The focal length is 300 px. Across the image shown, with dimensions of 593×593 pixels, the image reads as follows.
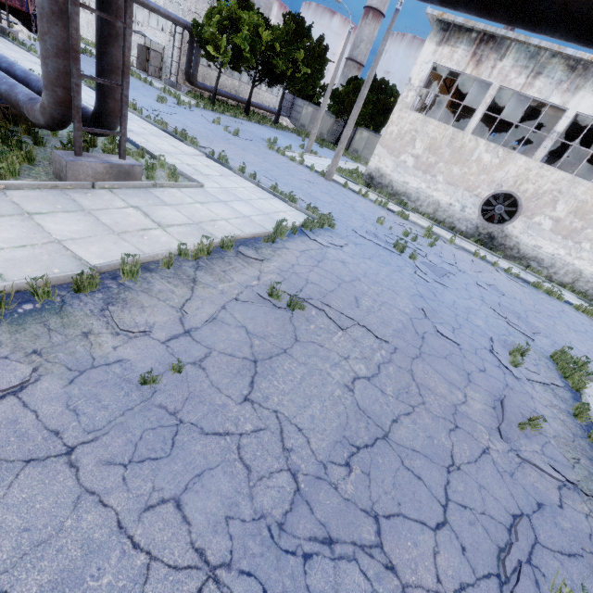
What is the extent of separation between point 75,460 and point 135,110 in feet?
58.0

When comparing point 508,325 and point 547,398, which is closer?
point 547,398

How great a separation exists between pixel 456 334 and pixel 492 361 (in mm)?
1001

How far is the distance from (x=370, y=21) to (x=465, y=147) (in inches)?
3266

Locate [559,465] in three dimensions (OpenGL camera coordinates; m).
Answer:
(4.45, -2.87, -5.03)

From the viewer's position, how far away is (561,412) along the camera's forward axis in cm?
646

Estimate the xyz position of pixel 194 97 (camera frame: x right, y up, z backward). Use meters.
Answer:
(-9.47, 18.38, -27.42)

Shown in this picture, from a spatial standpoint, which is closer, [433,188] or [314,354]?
[314,354]

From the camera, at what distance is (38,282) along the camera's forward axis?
13.4ft

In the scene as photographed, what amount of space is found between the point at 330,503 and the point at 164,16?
34447mm

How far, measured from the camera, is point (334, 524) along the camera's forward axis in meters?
3.07

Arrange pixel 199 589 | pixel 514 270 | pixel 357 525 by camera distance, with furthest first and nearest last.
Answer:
pixel 514 270 → pixel 357 525 → pixel 199 589

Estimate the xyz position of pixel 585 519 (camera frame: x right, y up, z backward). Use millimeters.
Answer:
(4209, -3250, -4324)

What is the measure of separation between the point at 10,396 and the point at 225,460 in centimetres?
224

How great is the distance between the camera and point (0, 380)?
9.82 feet

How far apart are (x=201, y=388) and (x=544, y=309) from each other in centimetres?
1501

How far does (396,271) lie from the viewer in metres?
9.95

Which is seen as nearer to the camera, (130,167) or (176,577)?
(176,577)

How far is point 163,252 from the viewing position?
18.6 ft

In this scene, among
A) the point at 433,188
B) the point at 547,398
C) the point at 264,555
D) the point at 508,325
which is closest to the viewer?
the point at 264,555

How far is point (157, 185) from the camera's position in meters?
8.36

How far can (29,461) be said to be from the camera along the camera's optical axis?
260cm

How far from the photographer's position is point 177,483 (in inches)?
113
